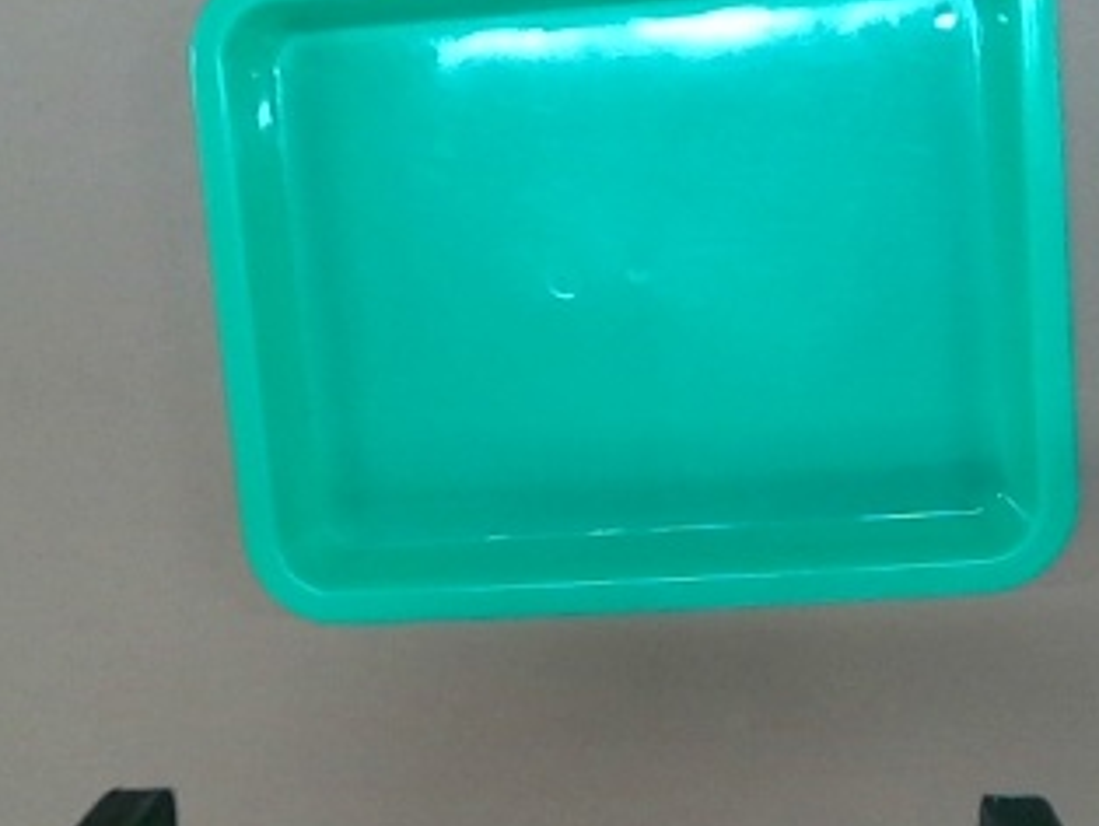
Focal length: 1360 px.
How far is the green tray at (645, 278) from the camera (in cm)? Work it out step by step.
Actual size ≈ 32.7 cm
Edges: (222, 310), (1062, 239)
Size in pixels = √((1062 − 222)² + (310 − 239)²) = 843 px
Distance = focal length × actual size / size in pixels = 1360 × 32.7 / 843 = 52.8 cm
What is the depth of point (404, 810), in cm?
58.5
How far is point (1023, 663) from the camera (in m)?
0.558
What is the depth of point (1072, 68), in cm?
53.1
